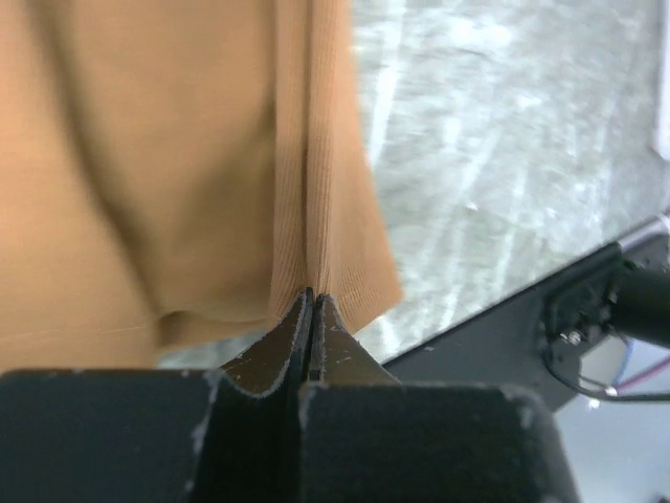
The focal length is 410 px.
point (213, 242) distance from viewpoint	15.1 cm
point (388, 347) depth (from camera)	24.1 cm
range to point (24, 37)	12.0 cm
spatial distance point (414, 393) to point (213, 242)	12.9 cm
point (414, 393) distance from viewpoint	3.3 cm
